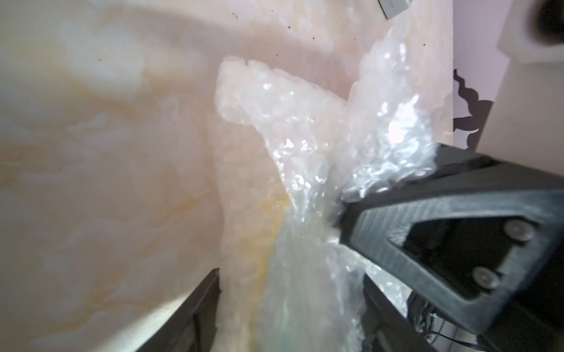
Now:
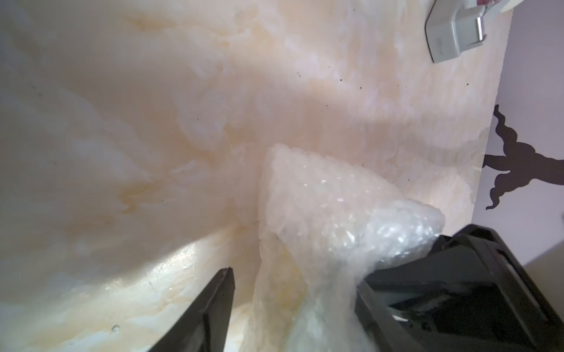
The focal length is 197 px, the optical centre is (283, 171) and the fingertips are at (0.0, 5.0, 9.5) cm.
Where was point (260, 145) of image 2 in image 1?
[198, 96]
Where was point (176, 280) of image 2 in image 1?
[102, 278]
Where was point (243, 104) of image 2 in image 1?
[164, 45]
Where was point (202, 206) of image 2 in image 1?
[128, 175]
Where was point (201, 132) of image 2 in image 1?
[107, 77]
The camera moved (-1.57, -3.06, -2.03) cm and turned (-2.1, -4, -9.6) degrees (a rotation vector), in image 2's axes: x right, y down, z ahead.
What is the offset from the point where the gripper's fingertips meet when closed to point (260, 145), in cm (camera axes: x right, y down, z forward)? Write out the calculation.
Same point in image 1: (198, 96)
Lens distortion: small
Without the rotation = (198, 96) rotated by (2.1, 4, 9.6) degrees = (227, 78)
Parallax in y = 78 - 145 = -67 px
Pixels from centre = 78 - 171 = -93 px
Depth = (focal length * move down - pixels from centre * move ahead) / parallax = (197 * (-3.06) - (-93) * (-2.03)) / (-67) = (-602.82 - 188.79) / (-67) = -791.61 / (-67) = 11.8 cm
Right of the camera = (x - centre x) * depth / focal length = (260 - 283) * 11.8 / 197 = -1.4 cm
Down from the camera = (y - centre y) * depth / focal length = (145 - 171) * 11.8 / 197 = -1.6 cm
Offset = (right, down, depth) - fingertips = (-1.4, -1.6, 11.8) - (0.0, 5.0, 9.5) = (-1.4, -6.6, 2.3) cm
Between the fingers? no
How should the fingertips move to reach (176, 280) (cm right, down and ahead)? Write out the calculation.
Same point in image 1: (102, 278)
Lens distortion: small
Without the rotation = (102, 278) rotated by (2.1, 4, 9.6) degrees = (115, 235)
Parallax in x = 115 - 176 = -61 px
Pixels from centre = 115 - 283 = -168 px
Depth = (focal length * move right - pixels from centre * move ahead) / parallax = (197 * (-1.57) - (-168) * (-2.03)) / (-61) = (-309.29 - 341.04) / (-61) = -650.33 / (-61) = 10.7 cm
Right of the camera ≈ -5.8 cm
Down from the camera ≈ 5.6 cm
Offset = (right, down, depth) - fingertips = (-5.8, 5.6, 10.7) - (0.0, 5.0, 9.5) = (-5.8, 0.6, 1.2) cm
Between the fingers? no
